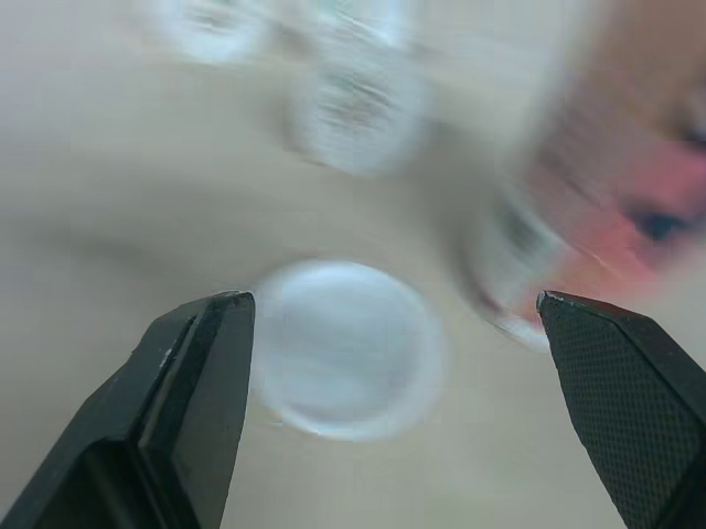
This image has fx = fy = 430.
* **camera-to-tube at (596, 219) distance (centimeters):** 11.4
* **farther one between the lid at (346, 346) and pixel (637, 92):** lid at (346, 346)
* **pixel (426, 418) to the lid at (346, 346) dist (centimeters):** 3.4
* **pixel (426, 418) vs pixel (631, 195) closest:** pixel (631, 195)
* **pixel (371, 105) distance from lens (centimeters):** 20.8
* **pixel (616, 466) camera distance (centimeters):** 7.2
